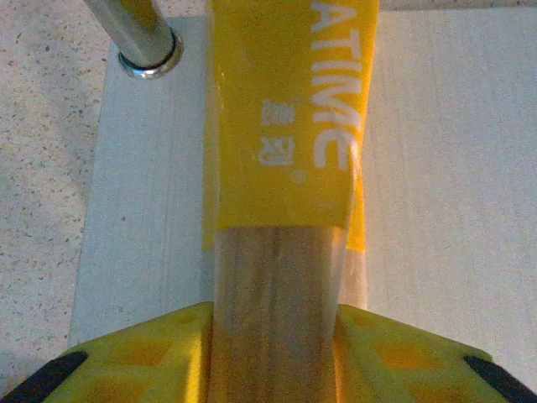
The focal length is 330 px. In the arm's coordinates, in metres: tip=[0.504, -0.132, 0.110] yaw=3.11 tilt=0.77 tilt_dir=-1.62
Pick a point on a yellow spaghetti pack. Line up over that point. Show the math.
Yellow spaghetti pack: pixel (285, 126)
Going straight down, the gripper lands at: (272, 321)
Error right in the picture ≈ 0.004 m
Error up in the picture ≈ 0.059 m
Picture right, in the arm's axes = (cos(yaw), sin(yaw)) = (cos(3.11), sin(3.11)) = (-1.000, 0.032)
Picture up, in the arm's axes = (-sin(yaw), cos(yaw)) = (-0.032, -1.000)
Move = error right × picture right + error up × picture up = 0.004 × (-1.000, 0.032) + 0.059 × (-0.032, -1.000) = (-0.006, -0.059) m
Goal = tip + move = (0.504, -0.132) + (-0.006, -0.059) = (0.498, -0.191) m
Distance to move = √((-0.006)² + (-0.059)²) = 0.059 m
Lined up before the move (within 0.02 m)? 0.059 ≥ 0.02, so no
